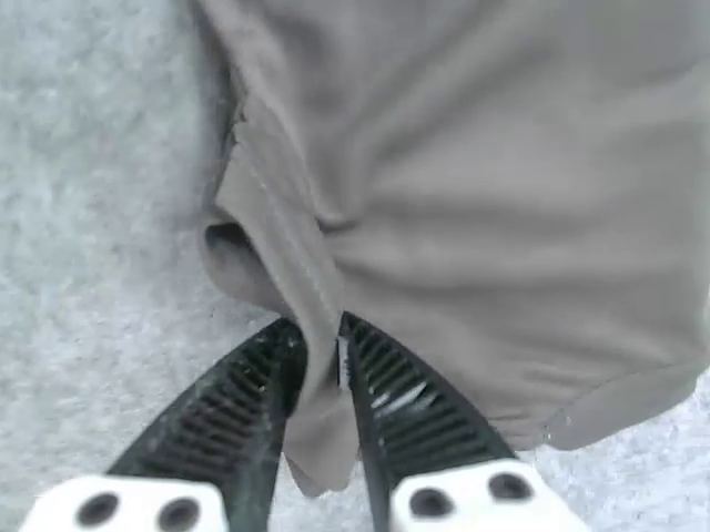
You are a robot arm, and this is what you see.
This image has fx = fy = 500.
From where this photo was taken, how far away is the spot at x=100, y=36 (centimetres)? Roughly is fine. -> The depth is 13 cm.
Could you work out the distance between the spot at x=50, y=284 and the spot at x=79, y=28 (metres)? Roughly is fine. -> Roughly 0.08 m.
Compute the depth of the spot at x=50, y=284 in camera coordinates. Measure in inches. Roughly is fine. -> I'd say 6 in.
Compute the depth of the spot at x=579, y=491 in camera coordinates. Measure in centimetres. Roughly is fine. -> The depth is 23 cm.
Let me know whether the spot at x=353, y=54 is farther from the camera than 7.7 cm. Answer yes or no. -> Yes
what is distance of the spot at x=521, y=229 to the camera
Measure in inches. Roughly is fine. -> Somewhere near 6 in.
